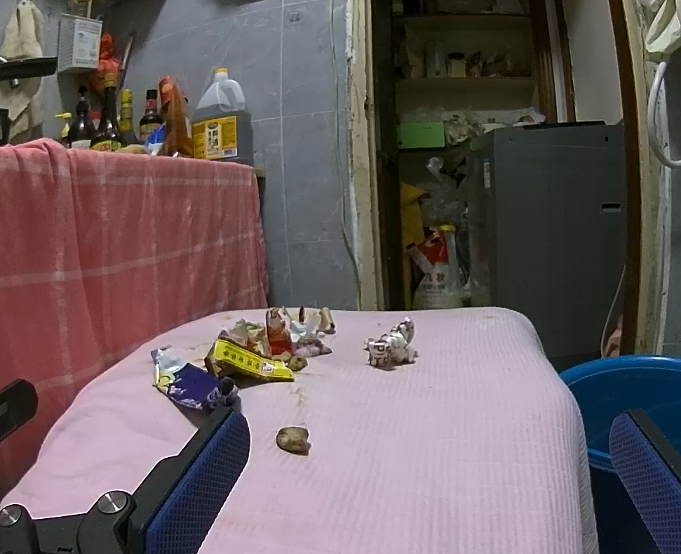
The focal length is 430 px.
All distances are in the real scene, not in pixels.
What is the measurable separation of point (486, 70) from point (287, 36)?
148.2cm

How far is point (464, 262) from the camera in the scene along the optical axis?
1.879 metres

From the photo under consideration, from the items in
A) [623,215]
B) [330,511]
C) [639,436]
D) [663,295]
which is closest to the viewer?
[639,436]

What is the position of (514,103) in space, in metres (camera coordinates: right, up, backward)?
(0.880, 0.926, -2.005)

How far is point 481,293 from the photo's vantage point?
1566mm

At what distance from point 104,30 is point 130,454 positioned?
1252 mm

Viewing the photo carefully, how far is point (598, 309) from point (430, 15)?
1718 millimetres

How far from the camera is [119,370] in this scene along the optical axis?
417mm

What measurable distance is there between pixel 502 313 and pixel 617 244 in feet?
3.257

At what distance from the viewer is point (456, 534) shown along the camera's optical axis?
176 millimetres

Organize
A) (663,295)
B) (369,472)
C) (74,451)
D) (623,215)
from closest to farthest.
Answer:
(369,472), (74,451), (663,295), (623,215)

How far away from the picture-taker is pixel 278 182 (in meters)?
0.992

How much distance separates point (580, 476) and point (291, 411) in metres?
0.207

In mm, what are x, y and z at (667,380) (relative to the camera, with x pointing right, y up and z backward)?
(437, -143, -450)

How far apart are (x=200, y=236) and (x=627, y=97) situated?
1058 millimetres

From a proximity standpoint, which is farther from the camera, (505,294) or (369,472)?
(505,294)

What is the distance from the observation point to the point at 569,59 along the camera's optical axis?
1.699 m

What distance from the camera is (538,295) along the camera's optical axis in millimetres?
1272

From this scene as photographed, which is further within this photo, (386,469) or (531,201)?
(531,201)

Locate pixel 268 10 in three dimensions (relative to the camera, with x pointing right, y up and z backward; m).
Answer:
(-0.208, 0.656, -0.920)

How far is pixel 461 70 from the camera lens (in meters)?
2.028

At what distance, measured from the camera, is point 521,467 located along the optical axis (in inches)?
8.62

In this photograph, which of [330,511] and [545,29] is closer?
[330,511]
